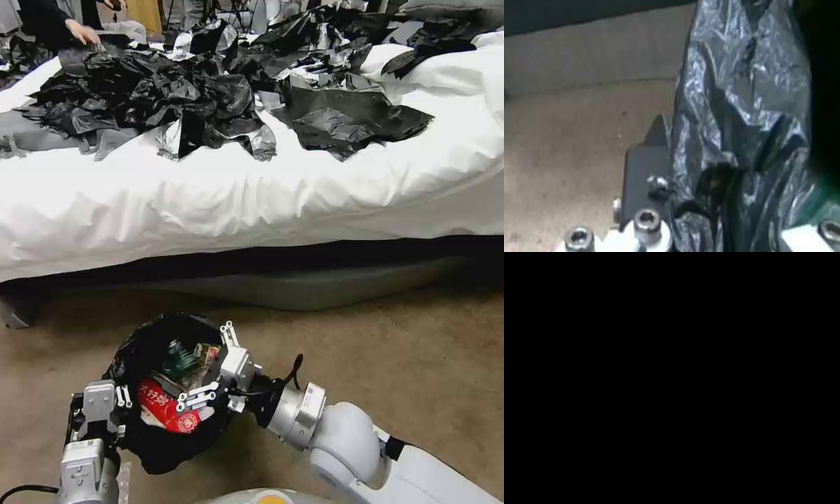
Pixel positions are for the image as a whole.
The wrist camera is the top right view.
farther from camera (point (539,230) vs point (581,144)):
point (581,144)
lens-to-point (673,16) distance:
540 mm
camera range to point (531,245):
443 mm
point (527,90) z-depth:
616 mm
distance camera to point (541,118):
584 mm
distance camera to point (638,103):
576 mm
